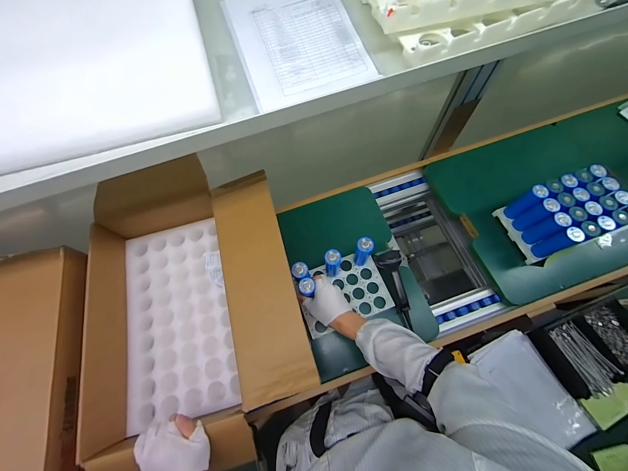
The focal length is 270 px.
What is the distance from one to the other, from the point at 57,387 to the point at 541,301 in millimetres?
1139

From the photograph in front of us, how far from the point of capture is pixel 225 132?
303mm

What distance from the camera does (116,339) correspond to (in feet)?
1.98

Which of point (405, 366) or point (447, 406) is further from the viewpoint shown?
point (405, 366)

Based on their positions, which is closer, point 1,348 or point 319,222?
point 1,348

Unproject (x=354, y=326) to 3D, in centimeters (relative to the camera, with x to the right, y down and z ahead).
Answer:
(8.8, 19.6, 57.2)

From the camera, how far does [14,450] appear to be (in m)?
0.45

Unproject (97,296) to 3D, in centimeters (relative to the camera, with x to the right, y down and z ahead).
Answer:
(-47.2, 13.2, 57.7)

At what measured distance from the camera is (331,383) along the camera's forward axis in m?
0.72

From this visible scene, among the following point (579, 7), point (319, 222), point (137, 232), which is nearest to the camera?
point (579, 7)

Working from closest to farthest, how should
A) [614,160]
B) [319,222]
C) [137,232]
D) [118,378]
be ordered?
[118,378], [137,232], [319,222], [614,160]

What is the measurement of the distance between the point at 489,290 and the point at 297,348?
62.1cm

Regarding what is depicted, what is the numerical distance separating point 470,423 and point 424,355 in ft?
0.47

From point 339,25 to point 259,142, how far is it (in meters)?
1.05

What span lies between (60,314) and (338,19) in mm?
744

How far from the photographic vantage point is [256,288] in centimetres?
51.5

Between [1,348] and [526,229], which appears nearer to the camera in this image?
[1,348]

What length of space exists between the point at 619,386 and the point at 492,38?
82.8 cm

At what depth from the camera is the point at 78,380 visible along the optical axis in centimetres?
51.4

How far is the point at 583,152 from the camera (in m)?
1.05

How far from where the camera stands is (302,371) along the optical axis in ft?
1.52

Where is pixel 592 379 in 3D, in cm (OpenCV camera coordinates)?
(63.7, 32.8, 60.5)

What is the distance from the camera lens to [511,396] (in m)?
0.66
